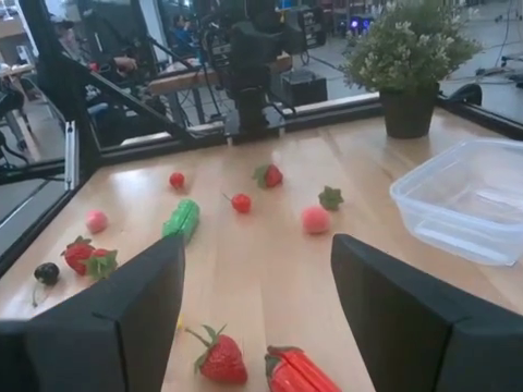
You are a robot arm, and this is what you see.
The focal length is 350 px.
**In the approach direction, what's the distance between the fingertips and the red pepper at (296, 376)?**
around 70 millimeters

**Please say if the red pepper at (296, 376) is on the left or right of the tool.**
right

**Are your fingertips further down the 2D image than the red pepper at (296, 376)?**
no

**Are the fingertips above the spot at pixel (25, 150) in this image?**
no

